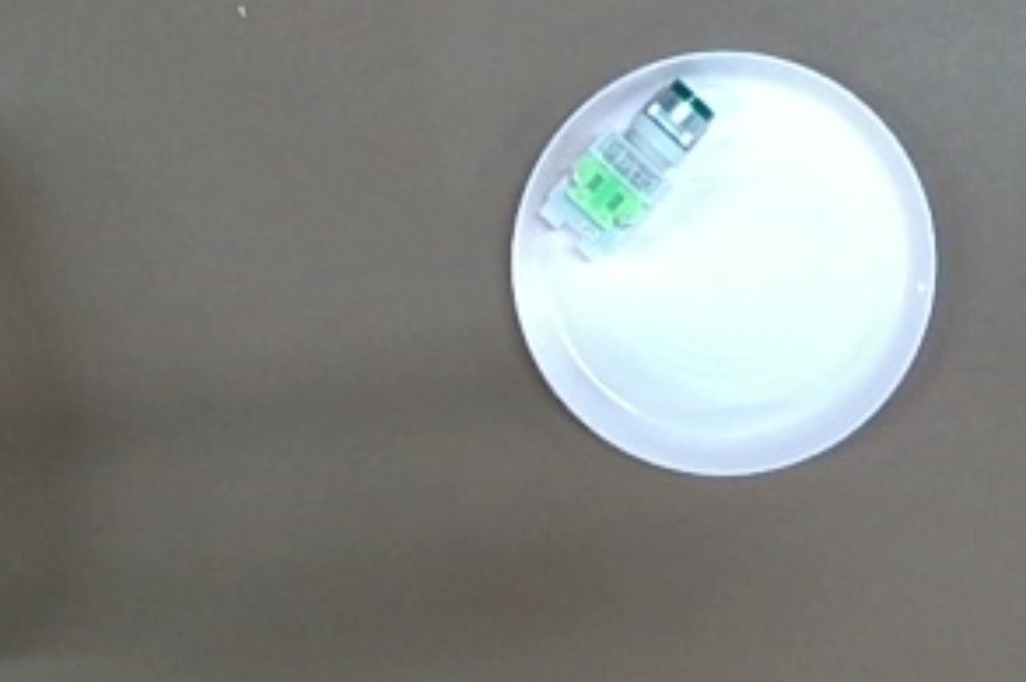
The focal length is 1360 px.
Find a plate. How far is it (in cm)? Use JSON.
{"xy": [782, 358], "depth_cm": 60.5}
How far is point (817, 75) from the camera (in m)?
0.580
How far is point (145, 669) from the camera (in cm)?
63.6
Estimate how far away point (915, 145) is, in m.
0.599
